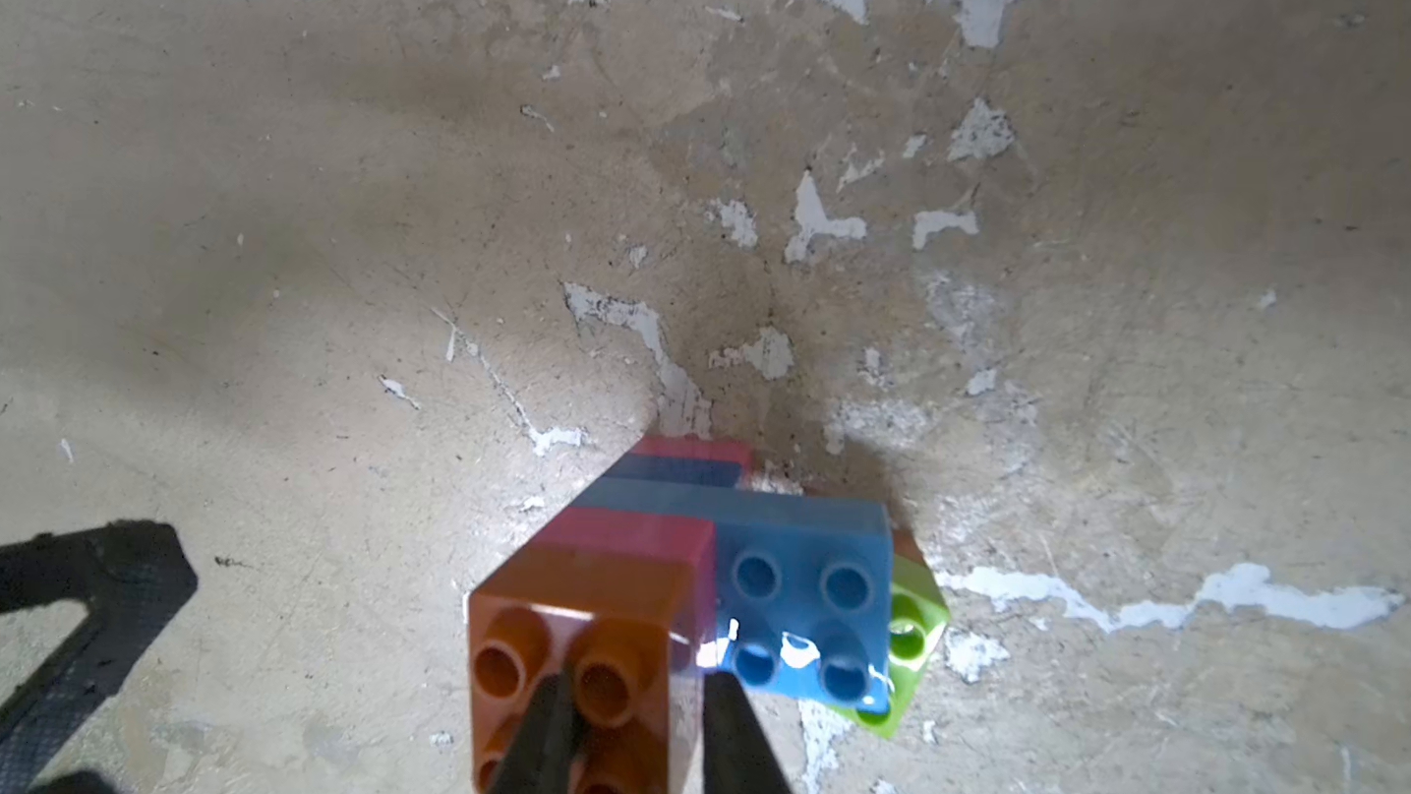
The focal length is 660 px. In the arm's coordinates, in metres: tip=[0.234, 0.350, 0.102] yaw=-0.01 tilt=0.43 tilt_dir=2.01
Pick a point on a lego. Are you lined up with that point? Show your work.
Lego: at (805, 552)
Spot straight below the gripper: (637, 714)
Offset right in the picture: about 0.025 m
Offset up in the picture: about 0.011 m
Picture right, in the arm's axes = (cos(yaw), sin(yaw)) = (cos(-0.01), sin(-0.01)) = (1.000, -0.010)
Picture up, in the arm's axes = (-sin(yaw), cos(yaw)) = (0.010, 1.000)
Move = offset right * picture right + offset up * picture up = 0.025 * (1.000, -0.010) + 0.011 * (0.010, 1.000) = (0.025, 0.011) m
New position = tip + move = (0.234, 0.350) + (0.025, 0.011) = (0.259, 0.361) m
Distance to move = sqrt(0.025^2 + 0.011^2) = 0.027 m
Lined up (within 0.02 m)? 0.027 >= 0.02, so no
